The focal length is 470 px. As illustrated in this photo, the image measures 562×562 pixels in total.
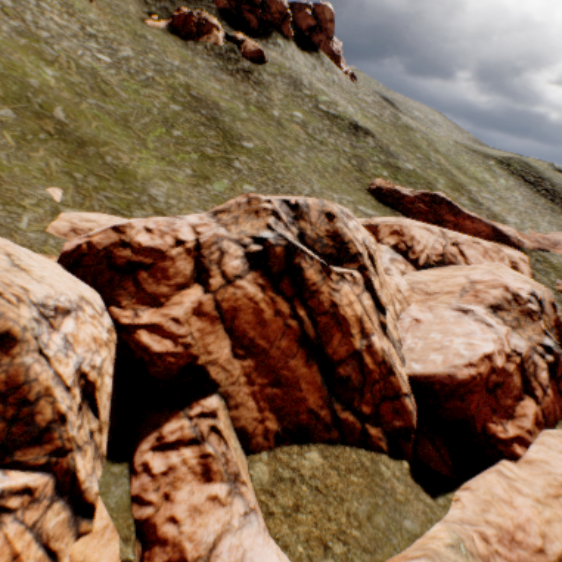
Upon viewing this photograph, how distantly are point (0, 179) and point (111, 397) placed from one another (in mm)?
14236

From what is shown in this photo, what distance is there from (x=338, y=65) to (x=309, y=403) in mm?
67677

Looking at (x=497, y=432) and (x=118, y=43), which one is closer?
(x=497, y=432)

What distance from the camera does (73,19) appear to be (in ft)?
142

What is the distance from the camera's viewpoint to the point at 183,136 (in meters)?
37.4

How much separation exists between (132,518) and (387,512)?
31.7ft

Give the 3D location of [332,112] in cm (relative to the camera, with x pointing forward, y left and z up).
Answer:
(5681, -650, 2097)

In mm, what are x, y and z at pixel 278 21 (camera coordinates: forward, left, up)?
(63357, 290, 36189)

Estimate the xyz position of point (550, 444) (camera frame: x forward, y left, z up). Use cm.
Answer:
(2373, -1375, -821)

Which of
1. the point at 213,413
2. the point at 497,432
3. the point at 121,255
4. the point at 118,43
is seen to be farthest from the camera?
the point at 118,43

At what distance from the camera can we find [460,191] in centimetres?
5603

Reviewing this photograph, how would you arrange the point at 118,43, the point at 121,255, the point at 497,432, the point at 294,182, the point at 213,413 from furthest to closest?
the point at 118,43, the point at 294,182, the point at 497,432, the point at 121,255, the point at 213,413

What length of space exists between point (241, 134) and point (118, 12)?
2381 cm

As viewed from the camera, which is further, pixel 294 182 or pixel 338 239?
pixel 294 182

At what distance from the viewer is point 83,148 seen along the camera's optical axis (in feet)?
96.8

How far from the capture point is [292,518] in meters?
17.6

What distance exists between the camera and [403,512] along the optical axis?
19.4m

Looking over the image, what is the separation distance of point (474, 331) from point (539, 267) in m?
27.2

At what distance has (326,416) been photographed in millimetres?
20660

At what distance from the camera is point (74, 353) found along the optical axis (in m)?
14.7

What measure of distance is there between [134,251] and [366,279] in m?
11.1

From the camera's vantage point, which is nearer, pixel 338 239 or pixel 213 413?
pixel 213 413

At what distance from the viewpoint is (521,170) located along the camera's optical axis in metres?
72.7
